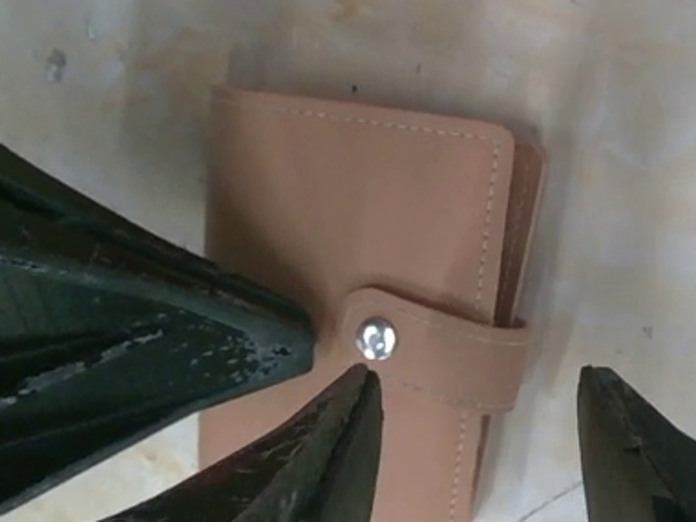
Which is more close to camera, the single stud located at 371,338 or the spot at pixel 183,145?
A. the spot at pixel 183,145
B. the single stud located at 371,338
B
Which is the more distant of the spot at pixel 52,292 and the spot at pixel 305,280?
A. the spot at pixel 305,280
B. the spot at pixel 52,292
A
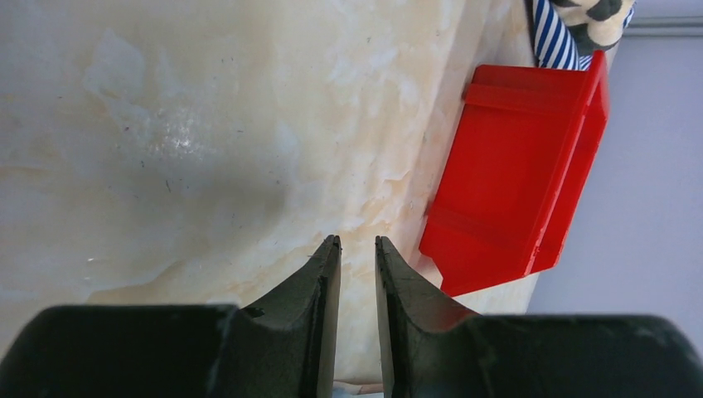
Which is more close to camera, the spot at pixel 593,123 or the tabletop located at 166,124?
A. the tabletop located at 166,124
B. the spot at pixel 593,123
A
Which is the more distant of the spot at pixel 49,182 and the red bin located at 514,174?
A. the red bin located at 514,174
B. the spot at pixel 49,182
A
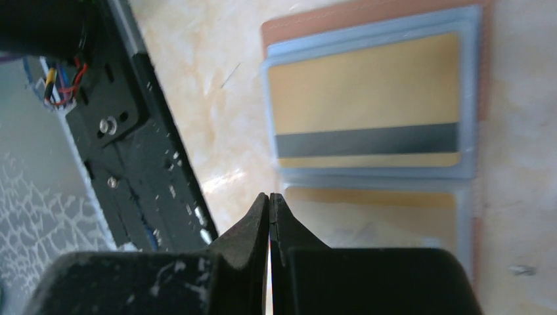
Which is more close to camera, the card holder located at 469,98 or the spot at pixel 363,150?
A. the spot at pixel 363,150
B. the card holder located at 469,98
B
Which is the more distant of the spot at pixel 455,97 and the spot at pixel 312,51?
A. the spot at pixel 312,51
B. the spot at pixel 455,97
A
